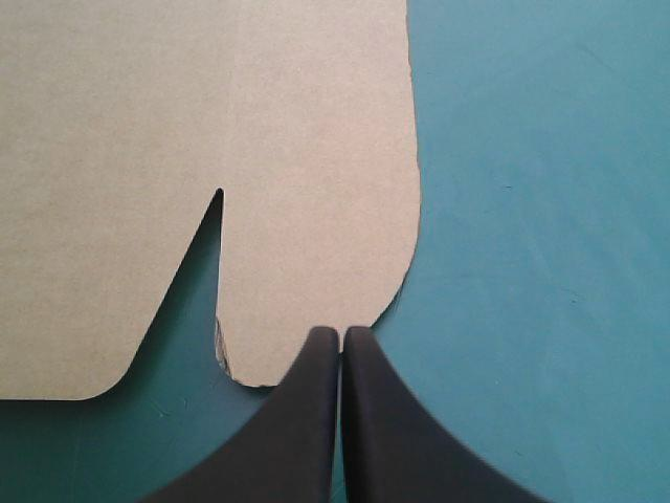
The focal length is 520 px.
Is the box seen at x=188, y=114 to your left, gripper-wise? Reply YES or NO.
YES
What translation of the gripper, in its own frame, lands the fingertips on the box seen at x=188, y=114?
0.081 m left, then 0.031 m up, then 0.183 m forward
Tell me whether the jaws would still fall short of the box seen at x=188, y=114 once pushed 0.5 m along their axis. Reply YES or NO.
NO
